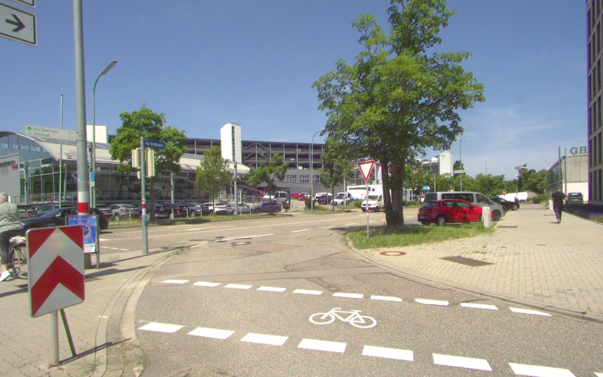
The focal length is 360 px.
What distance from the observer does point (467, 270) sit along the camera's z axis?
8066mm

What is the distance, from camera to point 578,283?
674cm

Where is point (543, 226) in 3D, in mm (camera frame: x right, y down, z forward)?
(11502, 1778, 17246)

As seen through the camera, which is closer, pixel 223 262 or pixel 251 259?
pixel 223 262

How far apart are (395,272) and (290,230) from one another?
38.9 feet

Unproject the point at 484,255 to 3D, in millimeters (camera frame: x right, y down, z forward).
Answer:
(4941, 1736, 9698)

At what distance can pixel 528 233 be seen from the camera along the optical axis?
1446cm

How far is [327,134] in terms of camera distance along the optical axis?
18.0 meters

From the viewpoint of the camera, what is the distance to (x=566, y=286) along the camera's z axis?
257 inches

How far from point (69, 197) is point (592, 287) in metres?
50.4

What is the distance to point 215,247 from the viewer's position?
12455 millimetres

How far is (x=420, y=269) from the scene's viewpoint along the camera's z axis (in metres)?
8.41

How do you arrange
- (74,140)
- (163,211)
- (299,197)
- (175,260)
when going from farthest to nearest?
(299,197) > (163,211) > (175,260) > (74,140)

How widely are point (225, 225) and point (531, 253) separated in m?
18.5

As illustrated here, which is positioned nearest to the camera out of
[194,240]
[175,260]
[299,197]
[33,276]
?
[33,276]

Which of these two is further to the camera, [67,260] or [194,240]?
[194,240]

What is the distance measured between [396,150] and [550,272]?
7.67 metres

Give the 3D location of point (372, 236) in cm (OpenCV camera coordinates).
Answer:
(277, 180, 1387)

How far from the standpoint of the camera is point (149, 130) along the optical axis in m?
24.9

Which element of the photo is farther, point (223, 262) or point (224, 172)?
point (224, 172)

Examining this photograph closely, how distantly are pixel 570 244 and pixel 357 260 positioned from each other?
6834 millimetres

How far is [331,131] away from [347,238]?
582 cm

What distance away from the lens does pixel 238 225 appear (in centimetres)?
2334
